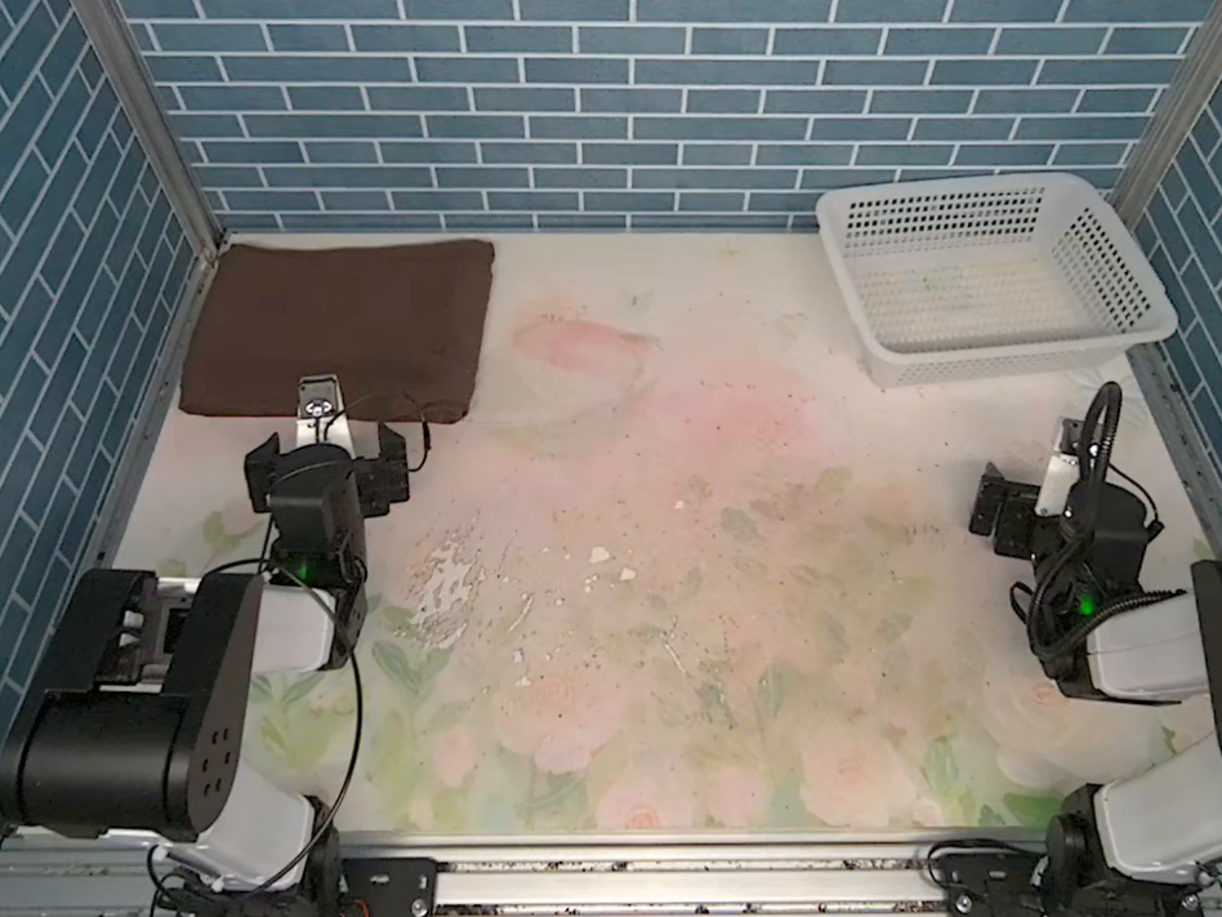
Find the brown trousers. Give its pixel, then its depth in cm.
(402, 329), 111.9 cm
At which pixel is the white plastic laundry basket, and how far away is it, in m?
(939, 279), 1.188 m
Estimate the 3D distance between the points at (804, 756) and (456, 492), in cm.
43.0
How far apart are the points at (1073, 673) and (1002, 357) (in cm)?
39.0
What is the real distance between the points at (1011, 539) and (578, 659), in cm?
41.7
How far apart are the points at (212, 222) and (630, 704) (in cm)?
81.9
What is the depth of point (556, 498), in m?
1.002
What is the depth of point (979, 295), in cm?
117.3
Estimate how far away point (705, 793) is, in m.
0.812
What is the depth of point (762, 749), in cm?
83.7
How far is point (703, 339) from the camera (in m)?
1.129
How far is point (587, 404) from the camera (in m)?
1.068
